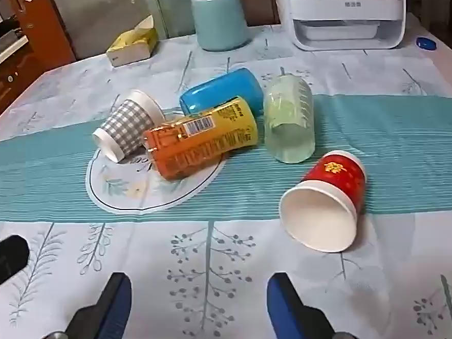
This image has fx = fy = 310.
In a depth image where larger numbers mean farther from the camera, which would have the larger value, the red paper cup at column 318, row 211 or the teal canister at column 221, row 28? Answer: the teal canister
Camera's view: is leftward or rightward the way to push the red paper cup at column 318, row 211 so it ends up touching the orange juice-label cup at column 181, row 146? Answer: leftward
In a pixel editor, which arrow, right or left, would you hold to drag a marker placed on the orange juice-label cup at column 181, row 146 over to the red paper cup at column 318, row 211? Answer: right
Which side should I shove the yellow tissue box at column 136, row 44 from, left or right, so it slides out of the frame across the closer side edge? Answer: right
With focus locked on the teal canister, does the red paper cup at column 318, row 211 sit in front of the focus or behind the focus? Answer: in front of the focus
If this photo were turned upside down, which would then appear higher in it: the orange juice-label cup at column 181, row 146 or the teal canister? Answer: the orange juice-label cup
